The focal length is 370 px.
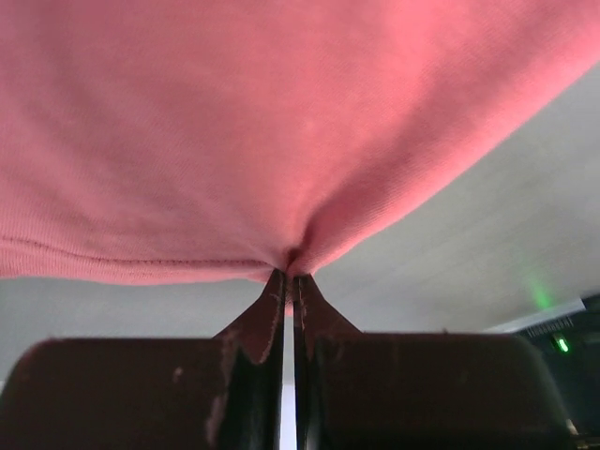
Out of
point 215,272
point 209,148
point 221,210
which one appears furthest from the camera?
point 215,272

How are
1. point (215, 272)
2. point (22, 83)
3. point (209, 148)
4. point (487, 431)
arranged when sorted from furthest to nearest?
point (215, 272)
point (209, 148)
point (22, 83)
point (487, 431)

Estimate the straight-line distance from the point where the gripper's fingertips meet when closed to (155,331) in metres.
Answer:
0.109

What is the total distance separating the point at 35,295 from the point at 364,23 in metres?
0.165

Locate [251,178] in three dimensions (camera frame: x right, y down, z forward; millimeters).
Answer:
(-13, -13, 101)

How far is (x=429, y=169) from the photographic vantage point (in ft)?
0.334

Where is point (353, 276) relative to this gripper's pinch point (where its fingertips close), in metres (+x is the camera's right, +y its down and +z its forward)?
(0.028, 0.005, 0.023)

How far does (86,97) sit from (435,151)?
0.083 m

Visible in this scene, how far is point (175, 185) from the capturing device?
10.0 centimetres

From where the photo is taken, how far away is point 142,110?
0.079 meters

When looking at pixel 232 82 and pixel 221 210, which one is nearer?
pixel 232 82

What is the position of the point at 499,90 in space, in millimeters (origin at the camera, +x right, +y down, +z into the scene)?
(46, -32, 84)

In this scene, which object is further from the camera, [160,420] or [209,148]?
[209,148]

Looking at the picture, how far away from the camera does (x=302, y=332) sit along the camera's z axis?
0.082 metres

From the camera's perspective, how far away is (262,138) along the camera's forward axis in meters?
0.090

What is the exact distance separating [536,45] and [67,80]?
9.5cm

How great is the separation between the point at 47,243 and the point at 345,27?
0.111 m

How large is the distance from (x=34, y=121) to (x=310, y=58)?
0.060 metres

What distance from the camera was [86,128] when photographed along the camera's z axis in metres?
0.081

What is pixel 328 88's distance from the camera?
0.080 m

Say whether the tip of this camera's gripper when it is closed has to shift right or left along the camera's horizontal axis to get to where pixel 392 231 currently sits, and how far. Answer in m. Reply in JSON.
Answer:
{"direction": "right", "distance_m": 0.038}

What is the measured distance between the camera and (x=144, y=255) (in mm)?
132

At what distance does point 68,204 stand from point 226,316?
0.379 ft

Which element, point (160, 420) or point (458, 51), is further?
point (458, 51)

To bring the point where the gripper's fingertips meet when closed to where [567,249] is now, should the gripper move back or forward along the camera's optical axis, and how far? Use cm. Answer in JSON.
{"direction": "forward", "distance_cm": 2.3}

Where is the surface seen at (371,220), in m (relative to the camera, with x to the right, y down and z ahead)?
(0.022, -0.002, 0.117)

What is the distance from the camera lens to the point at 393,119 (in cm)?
9.1
